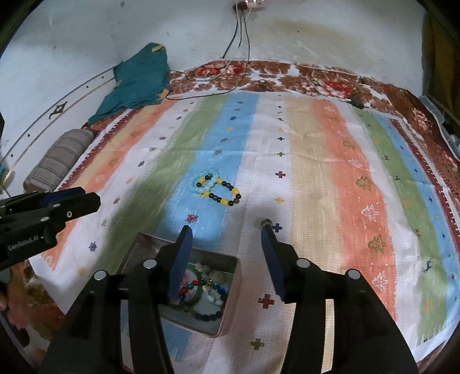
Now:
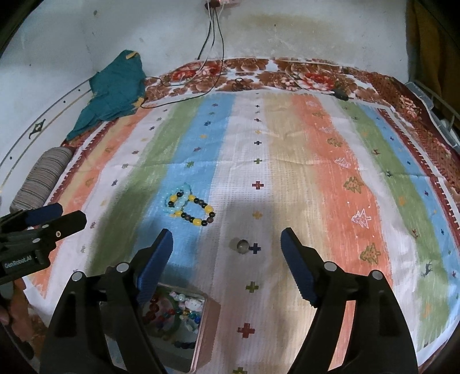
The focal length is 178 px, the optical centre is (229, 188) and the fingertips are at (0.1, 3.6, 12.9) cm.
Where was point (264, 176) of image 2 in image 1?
[285, 167]
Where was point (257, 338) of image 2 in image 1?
[276, 310]
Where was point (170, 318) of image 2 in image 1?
[193, 289]
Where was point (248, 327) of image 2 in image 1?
[268, 298]
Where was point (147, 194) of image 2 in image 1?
[175, 175]
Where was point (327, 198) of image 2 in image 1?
[341, 192]
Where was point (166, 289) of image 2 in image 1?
[191, 261]
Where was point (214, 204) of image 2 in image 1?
[240, 188]
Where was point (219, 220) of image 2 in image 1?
[244, 202]
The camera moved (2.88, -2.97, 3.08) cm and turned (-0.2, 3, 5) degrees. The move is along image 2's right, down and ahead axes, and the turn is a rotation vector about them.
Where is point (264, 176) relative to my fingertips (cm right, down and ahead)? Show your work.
In image 1: (285, 167)
Lens distortion: small
Without the rotation = (285, 167) rotated by (0.2, -3, -5) degrees = (273, 162)
Parallax in y = 162 - 176 = -14 px
Pixels from centre = 162 - 188 = -26 px
Depth = (focal length * move down - pixels from centre * move ahead) / parallax = (178 * (-2.97) - (-26) * 3.08) / (-14) = (-528.66 - (-80.08)) / (-14) = -448.58 / (-14) = 32.0 cm
Right of the camera = (x - centre x) * depth / focal length = (264 - 229) * 32.0 / 178 = 6.3 cm
Down from the camera = (y - centre y) * depth / focal length = (176 - 188) * 32.0 / 178 = -2.2 cm
From the fingertips = (right, down, depth) - fingertips = (6.3, -2.2, 32.0) - (0.1, 3.6, 12.9) = (6.2, -5.8, 19.1) cm
Would the fingertips close on that exact spot? no
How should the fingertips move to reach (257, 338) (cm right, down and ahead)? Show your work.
In image 1: (276, 310)
Lens distortion: too large to triangulate
Depth: about 15.2 cm
Right of the camera: about 3.3 cm
Down from the camera: about 17.9 cm
From the fingertips = (right, down, depth) - fingertips = (3.3, 17.9, 15.2) - (0.1, 3.6, 12.9) = (3.2, 14.3, 2.3) cm
Would the fingertips close on that exact spot? no
